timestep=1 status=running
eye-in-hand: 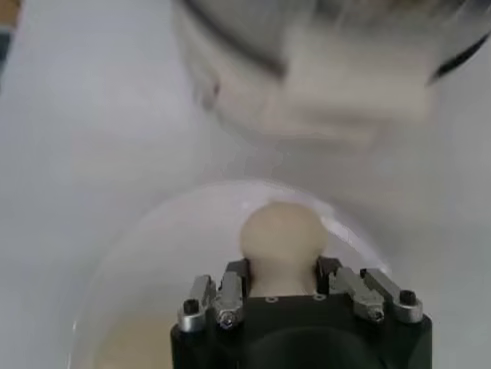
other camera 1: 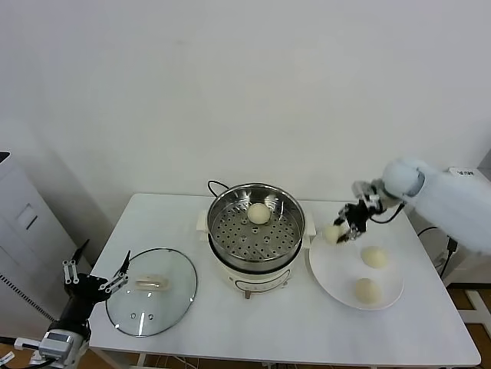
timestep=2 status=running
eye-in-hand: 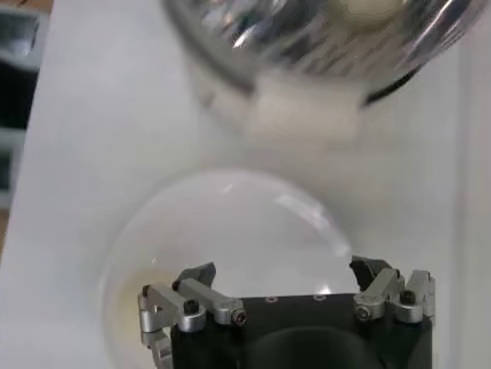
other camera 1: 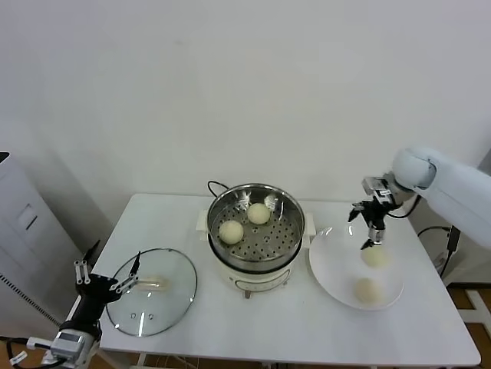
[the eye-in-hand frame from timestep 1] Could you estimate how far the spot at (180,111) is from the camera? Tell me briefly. That's 36.6 cm.
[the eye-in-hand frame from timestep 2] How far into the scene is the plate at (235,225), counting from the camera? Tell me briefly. Approximately 43.1 cm.
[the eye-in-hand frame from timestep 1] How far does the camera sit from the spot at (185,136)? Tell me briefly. About 36.1 cm from the camera.
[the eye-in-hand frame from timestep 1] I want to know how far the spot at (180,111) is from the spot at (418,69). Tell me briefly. Close to 25.0 cm.
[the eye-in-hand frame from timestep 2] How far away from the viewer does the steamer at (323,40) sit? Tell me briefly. 31.3 cm, roughly.
